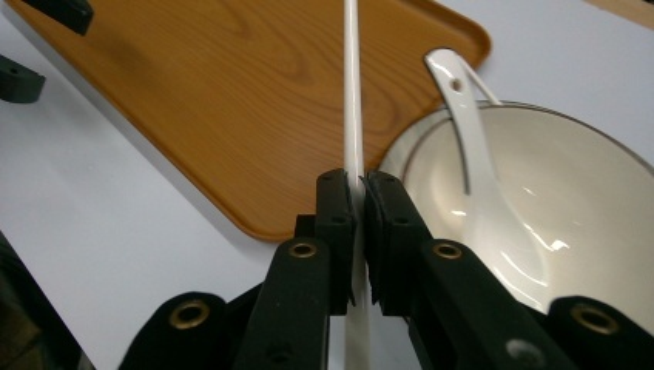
Input: What's the z-distance of the tray located at <215, 99> from the camera?
A. 50 cm
B. 25 cm
C. 6 cm
D. 13 cm
Output: B. 25 cm
Input: Camera-to-spot at <591, 290> range?
A. 15 cm
B. 28 cm
C. 53 cm
Output: A. 15 cm
Input: Which of the spot at <407, 48> and the spot at <153, 128> is the camera farther from?
A. the spot at <153, 128>
B. the spot at <407, 48>
Output: B. the spot at <407, 48>
Input: How far away from the viewer does the spot at <127, 322> sit?
A. 18 cm
B. 30 cm
Output: A. 18 cm
Input: Depth of the spot at <392, 273> from the viewer?
A. 8 cm
B. 3 cm
C. 5 cm
Output: A. 8 cm
Input: Could you estimate how far the spot at <93, 279> is from the camera?
A. 8 cm
B. 19 cm
C. 4 cm
D. 41 cm
Output: B. 19 cm
